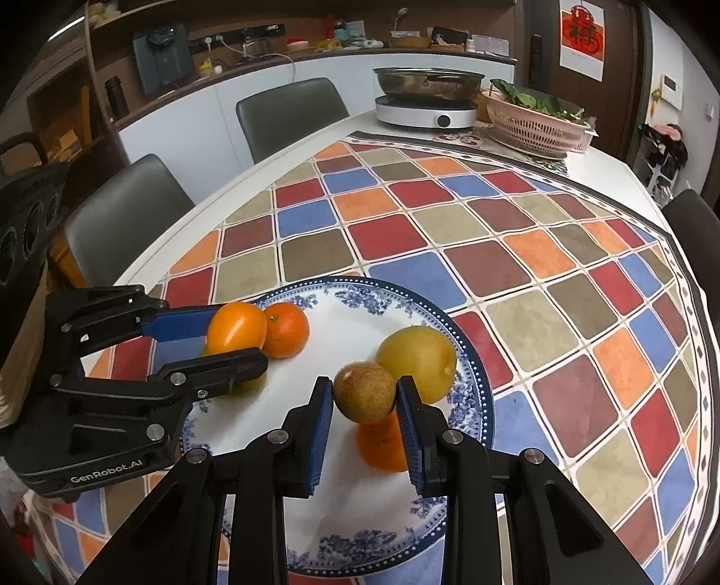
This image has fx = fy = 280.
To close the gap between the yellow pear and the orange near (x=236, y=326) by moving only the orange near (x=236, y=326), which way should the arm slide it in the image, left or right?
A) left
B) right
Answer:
B
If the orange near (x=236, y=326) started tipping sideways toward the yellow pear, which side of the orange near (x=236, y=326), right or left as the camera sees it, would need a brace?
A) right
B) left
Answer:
A
